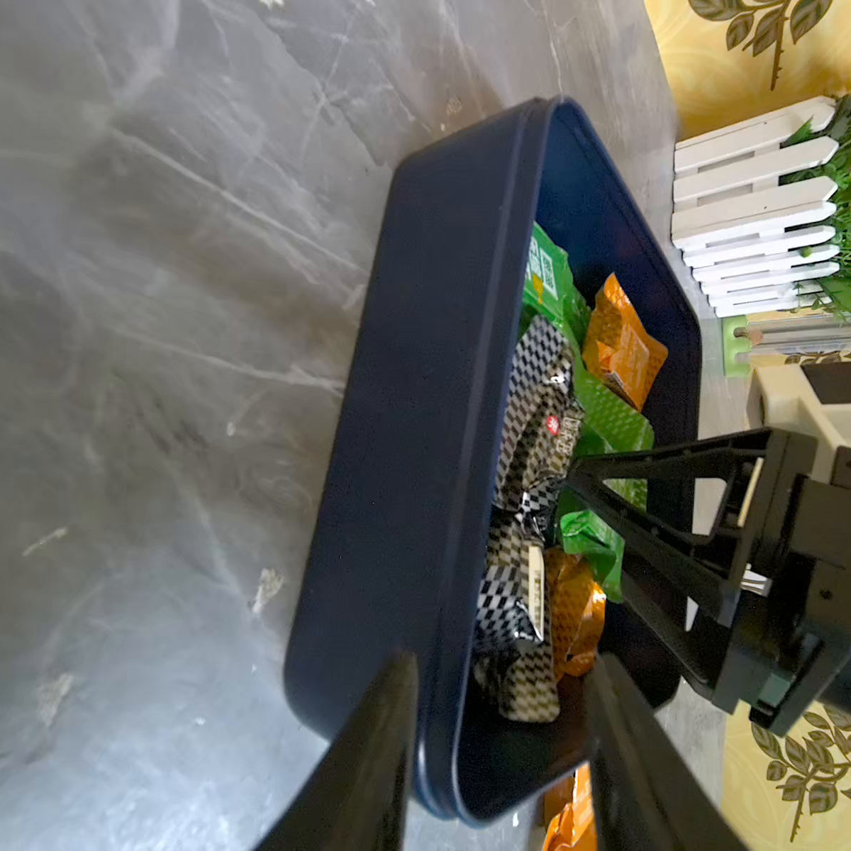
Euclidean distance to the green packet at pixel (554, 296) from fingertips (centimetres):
14.2
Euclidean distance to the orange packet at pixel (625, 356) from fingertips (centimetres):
17.2
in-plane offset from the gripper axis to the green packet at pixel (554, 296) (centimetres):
right: 2.5, up: 3.9
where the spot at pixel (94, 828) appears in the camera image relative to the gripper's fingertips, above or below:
below
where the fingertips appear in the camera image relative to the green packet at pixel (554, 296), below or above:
below
